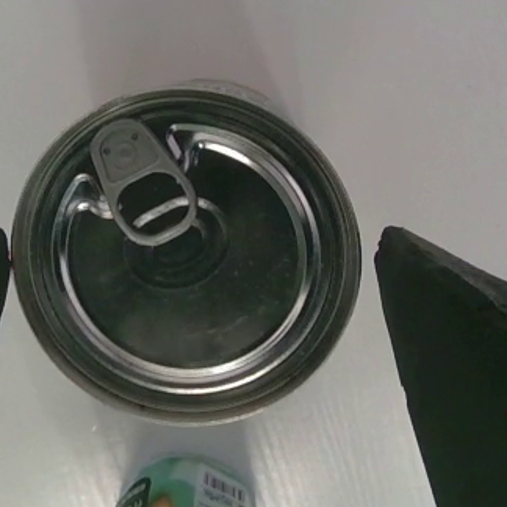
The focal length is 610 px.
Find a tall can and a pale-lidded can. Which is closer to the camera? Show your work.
Tall can: pixel (185, 246), depth ~ 15.4 cm
Pale-lidded can: pixel (182, 501), depth ~ 24.6 cm
Comparison: 15.4 < 24.6
Closer: tall can
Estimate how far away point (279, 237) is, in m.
0.15
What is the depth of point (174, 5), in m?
0.25
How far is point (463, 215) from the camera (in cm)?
25.5
